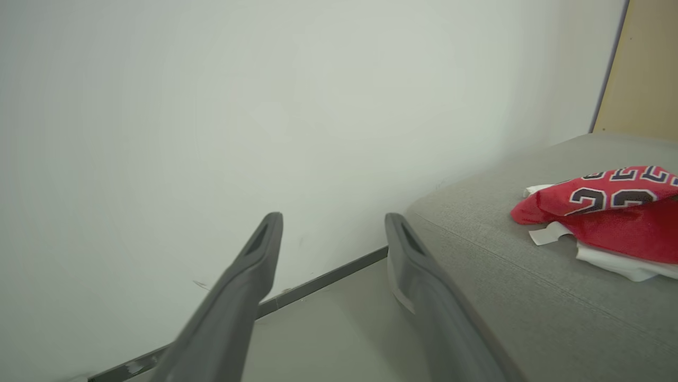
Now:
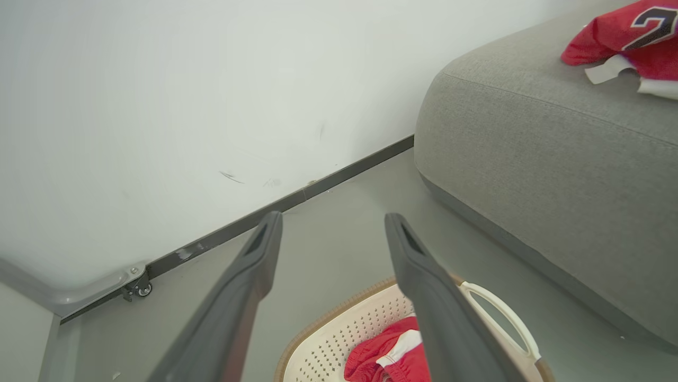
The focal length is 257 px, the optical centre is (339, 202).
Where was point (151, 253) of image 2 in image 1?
[96, 365]
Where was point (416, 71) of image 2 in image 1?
[390, 193]
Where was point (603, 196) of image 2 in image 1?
[558, 354]
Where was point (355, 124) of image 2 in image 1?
[333, 237]
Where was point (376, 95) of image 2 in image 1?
[354, 212]
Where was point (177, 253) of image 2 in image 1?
[126, 366]
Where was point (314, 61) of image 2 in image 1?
[299, 184]
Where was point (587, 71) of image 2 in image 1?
[531, 233]
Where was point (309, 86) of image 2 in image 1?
[292, 204]
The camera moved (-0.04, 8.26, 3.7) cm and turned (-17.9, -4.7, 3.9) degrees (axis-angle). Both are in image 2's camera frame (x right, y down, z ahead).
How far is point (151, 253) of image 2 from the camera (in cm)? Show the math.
Match in image 1: (96, 365)
Lens distortion: too large to triangulate
Estimated depth ≈ 64.1 cm
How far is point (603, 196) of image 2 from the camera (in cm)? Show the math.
Match in image 1: (558, 354)
Lens distortion: too large to triangulate
Estimated depth ≈ 30.1 cm
